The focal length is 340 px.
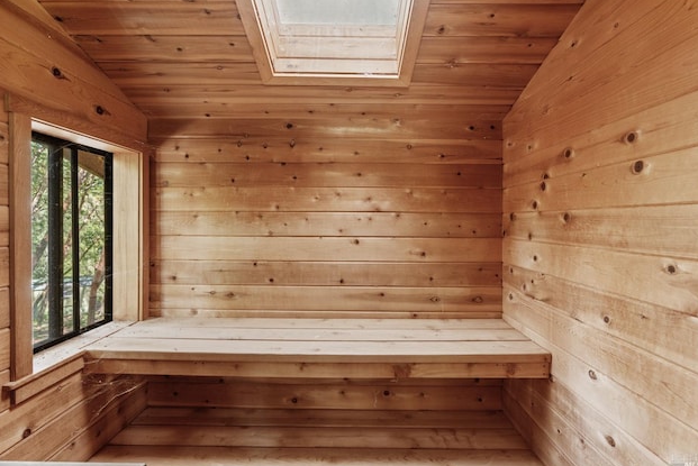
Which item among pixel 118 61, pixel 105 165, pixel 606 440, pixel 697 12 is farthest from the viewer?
pixel 105 165

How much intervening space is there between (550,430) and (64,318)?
2.24 m

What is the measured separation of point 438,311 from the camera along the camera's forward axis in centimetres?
193

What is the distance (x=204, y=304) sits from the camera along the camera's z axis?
6.35ft

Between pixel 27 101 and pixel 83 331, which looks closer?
pixel 27 101

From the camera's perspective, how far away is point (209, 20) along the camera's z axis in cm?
133

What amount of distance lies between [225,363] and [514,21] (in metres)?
1.83

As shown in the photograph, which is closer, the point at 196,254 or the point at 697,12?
the point at 697,12

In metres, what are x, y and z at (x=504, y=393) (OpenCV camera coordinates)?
(0.88, 0.92, 1.92)

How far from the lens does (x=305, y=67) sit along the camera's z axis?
1598 millimetres

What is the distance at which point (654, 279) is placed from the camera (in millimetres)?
943

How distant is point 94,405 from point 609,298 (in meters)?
2.18

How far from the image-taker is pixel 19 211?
46.6 inches

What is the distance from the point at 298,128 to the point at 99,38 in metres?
0.91

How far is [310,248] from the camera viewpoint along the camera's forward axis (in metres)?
1.93

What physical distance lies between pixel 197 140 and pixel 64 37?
2.20 feet

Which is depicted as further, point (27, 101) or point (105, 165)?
point (105, 165)

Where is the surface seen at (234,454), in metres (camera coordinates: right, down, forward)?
(-0.55, 1.06, 1.62)

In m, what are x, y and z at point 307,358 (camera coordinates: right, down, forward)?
(-0.18, 0.54, 1.45)

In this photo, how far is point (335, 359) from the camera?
145cm

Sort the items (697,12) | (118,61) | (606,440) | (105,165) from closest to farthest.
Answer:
(697,12) < (606,440) < (118,61) < (105,165)

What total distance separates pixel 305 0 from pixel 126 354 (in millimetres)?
1721

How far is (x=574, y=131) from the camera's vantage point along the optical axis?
1.29 metres
